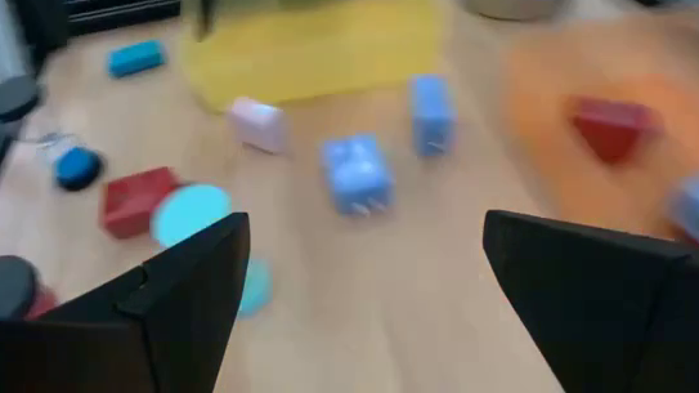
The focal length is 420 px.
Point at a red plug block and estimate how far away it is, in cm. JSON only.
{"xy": [135, 192], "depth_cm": 34.3}
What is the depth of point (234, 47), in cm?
50.2
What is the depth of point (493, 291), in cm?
28.9
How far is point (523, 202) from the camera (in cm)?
33.1
